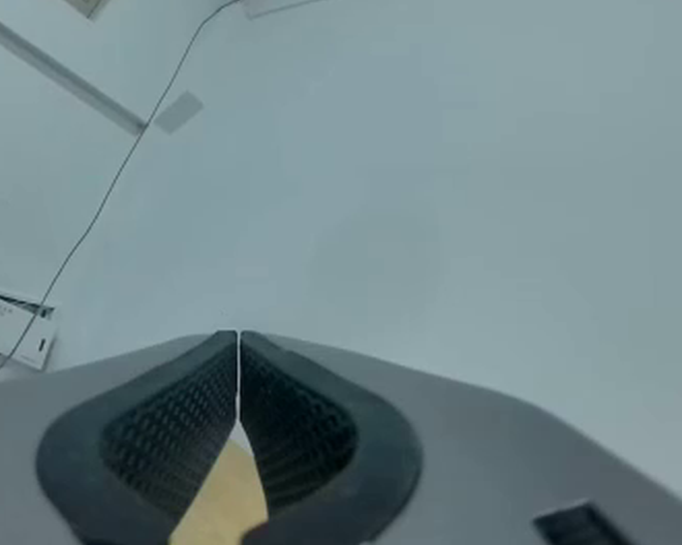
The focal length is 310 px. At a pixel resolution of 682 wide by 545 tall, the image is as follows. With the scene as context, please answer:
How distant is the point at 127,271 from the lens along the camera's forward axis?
0.932m

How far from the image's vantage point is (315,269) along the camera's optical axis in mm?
719

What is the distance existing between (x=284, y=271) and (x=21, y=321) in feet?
3.008

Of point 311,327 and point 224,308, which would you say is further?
point 224,308

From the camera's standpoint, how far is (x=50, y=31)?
18.17 inches

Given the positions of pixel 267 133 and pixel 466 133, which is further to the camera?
pixel 267 133

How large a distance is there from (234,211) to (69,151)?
2.064 ft

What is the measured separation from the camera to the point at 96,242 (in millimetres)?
925

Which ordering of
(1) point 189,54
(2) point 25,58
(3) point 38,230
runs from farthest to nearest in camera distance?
(1) point 189,54
(3) point 38,230
(2) point 25,58

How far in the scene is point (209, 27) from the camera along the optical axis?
3.051ft

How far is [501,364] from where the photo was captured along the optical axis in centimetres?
57.4

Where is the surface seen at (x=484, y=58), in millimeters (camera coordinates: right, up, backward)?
(388, 482, -658)

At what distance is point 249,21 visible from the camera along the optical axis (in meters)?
0.987

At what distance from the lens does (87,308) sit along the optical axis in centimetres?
96.5

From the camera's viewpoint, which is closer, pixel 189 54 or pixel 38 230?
pixel 38 230

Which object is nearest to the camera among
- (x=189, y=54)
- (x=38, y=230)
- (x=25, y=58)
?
(x=25, y=58)

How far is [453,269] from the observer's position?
2.057 feet

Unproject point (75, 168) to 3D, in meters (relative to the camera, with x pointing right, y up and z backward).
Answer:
(-0.877, 0.304, -0.753)

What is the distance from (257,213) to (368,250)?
31.5 centimetres

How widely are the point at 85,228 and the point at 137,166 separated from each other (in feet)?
1.023

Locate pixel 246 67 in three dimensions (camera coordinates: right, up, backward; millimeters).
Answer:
(-311, 742, -933)

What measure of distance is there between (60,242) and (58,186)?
0.203 meters

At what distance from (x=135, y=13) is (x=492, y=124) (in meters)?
1.185
